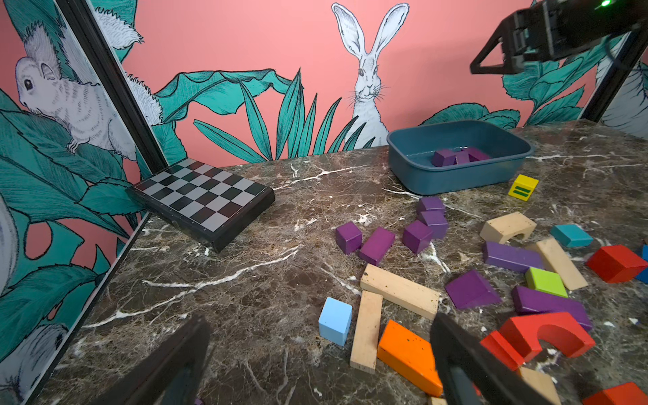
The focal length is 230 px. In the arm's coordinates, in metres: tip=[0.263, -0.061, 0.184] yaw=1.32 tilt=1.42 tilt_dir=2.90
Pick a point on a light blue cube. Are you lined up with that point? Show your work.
Light blue cube: at (336, 311)
Going straight down, the gripper lands: below the picture
Gap right in the picture ~ 0.012 m
Gap up in the picture ~ 0.084 m
Picture right, in the arm's axes = (cos(yaw), sin(yaw)) = (cos(1.32), sin(1.32)) = (0.248, 0.969)
Picture up, in the arm's axes = (-sin(yaw), cos(yaw)) = (-0.969, 0.248)
Move = gap right * picture right + gap up * picture up = 0.012 * (0.248, 0.969) + 0.084 * (-0.969, 0.248) = (-0.078, 0.032) m
Target = tip + move = (0.263, -0.061) + (-0.078, 0.032) = (0.185, -0.029) m
Distance to move = sqrt((-0.078)**2 + 0.032**2) = 0.084 m
Lined up (within 0.02 m)? 0.084 >= 0.02, so no
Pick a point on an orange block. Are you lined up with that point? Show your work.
Orange block: at (403, 349)
Going straight down, the gripper lands: below the picture
Gap right in the picture ~ 0.073 m
Gap up in the picture ~ 0.048 m
Picture right, in the arm's axes = (cos(yaw), sin(yaw)) = (cos(1.32), sin(1.32)) = (0.248, 0.969)
Picture up, in the arm's axes = (-sin(yaw), cos(yaw)) = (-0.969, 0.248)
Move = gap right * picture right + gap up * picture up = 0.073 * (0.248, 0.969) + 0.048 * (-0.969, 0.248) = (-0.028, 0.083) m
Target = tip + move = (0.263, -0.061) + (-0.028, 0.083) = (0.235, 0.022) m
Distance to move = sqrt((-0.028)**2 + 0.083**2) = 0.088 m
Lined up (within 0.02 m)? 0.088 >= 0.02, so no
